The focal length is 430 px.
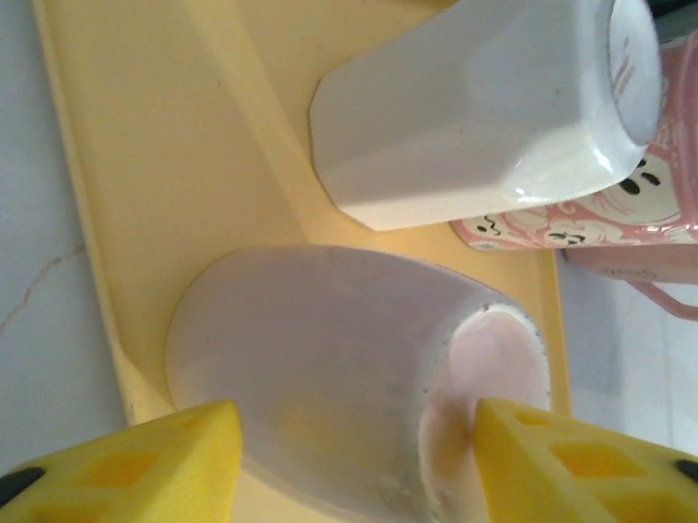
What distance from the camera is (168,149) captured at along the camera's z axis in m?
0.149

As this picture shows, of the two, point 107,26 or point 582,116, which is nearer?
point 582,116

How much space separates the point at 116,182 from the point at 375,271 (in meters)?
0.096

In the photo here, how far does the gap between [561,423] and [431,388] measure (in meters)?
0.023

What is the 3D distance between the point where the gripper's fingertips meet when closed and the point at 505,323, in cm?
3.9

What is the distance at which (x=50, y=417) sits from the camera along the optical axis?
129 millimetres

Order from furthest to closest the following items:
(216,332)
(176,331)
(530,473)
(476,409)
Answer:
(176,331) → (216,332) → (476,409) → (530,473)

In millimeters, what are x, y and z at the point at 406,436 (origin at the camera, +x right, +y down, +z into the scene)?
(10, 32, 79)

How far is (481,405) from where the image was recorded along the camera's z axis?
8.7 cm

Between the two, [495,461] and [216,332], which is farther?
[216,332]

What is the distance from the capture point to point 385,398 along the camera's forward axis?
0.082 metres

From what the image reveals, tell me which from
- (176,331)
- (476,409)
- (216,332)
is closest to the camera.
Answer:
(476,409)

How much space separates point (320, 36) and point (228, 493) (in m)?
0.179

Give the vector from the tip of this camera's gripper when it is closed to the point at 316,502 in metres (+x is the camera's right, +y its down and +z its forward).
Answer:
(-0.009, 0.019, 0.001)

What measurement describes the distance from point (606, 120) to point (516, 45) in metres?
0.032

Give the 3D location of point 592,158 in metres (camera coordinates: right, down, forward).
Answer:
(0.070, -0.029, 0.122)

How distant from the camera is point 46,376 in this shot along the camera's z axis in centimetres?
12.9

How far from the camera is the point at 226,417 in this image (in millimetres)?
85

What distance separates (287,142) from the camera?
178 mm

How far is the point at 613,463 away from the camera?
0.068 m

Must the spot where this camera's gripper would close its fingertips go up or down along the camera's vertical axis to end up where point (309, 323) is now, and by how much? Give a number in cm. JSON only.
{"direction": "up", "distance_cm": 2.1}

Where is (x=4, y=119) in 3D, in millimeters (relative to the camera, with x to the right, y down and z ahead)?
(-100, -41, 123)

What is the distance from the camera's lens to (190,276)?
0.504ft

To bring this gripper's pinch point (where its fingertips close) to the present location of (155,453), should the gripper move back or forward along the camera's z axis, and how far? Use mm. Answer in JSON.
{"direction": "back", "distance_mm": 24}

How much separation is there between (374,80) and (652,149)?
10.6cm

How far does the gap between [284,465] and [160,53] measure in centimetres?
13.8

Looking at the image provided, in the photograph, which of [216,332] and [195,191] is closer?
[216,332]
